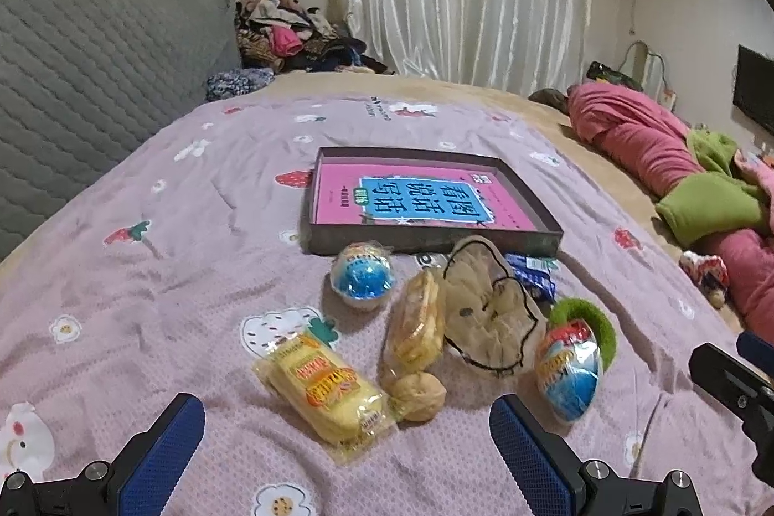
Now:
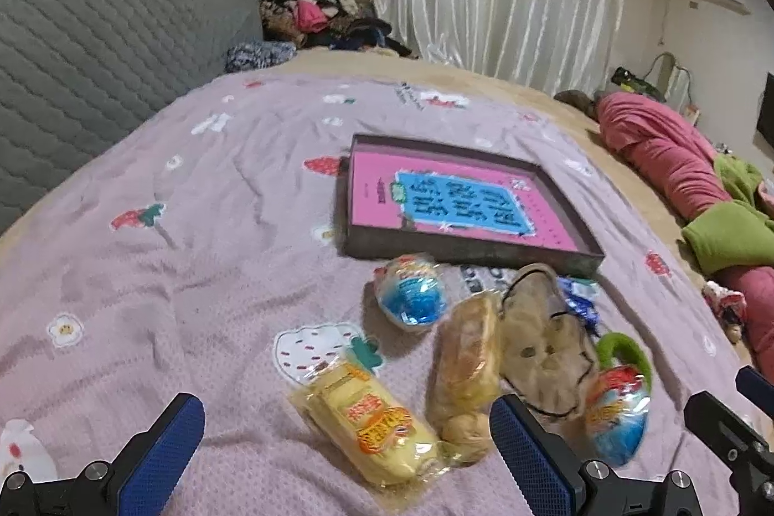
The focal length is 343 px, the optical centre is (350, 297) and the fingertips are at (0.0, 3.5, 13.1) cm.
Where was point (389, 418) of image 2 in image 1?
[334, 376]
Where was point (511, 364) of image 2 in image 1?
[452, 325]
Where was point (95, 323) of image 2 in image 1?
[92, 323]
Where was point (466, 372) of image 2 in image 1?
[407, 334]
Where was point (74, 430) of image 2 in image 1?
[70, 406]
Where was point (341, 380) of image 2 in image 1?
[294, 347]
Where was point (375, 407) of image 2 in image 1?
[323, 367]
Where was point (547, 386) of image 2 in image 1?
[492, 345]
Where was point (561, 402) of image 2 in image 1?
[506, 357]
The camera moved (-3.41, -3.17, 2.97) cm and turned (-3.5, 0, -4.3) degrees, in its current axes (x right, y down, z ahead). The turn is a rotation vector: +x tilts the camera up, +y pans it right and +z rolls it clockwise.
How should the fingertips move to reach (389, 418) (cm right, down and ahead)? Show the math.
In image 1: (334, 376)
Lens distortion: too large to triangulate
Estimated depth ≈ 17.9 cm
Right of the camera ≈ 2.1 cm
Down from the camera ≈ 6.7 cm
Offset = (right, down, depth) - fingertips = (2.1, 6.7, 17.9) - (0.0, 3.5, 13.1) = (2.1, 3.2, 4.8) cm
Between the fingers? no
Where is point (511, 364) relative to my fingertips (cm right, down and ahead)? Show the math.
In image 1: (452, 325)
Lens distortion: too large to triangulate
Estimated depth ≈ 19.5 cm
Right of the camera ≈ 10.1 cm
Down from the camera ≈ 4.2 cm
Offset = (right, down, depth) - fingertips = (10.1, 4.2, 19.5) - (0.0, 3.5, 13.1) = (10.1, 0.7, 6.4) cm
Between the fingers? no
